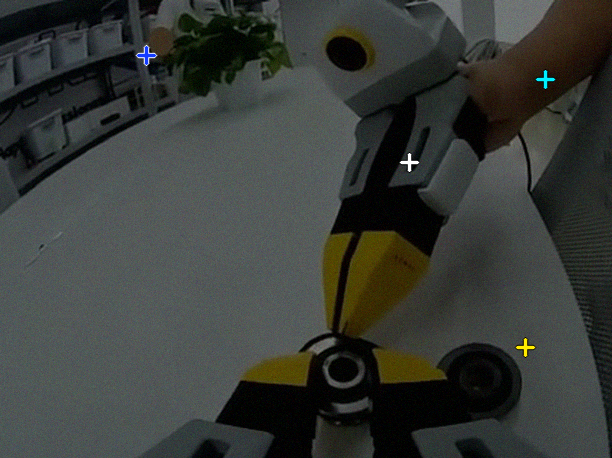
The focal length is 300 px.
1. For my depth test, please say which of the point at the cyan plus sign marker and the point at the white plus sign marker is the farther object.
point at the cyan plus sign marker
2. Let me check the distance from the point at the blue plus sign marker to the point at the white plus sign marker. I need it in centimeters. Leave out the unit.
280.9
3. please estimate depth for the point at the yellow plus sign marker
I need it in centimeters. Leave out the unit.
12.3
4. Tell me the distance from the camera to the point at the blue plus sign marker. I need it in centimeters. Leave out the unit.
204.7
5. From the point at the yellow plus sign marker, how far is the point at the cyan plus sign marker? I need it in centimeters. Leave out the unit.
19.8
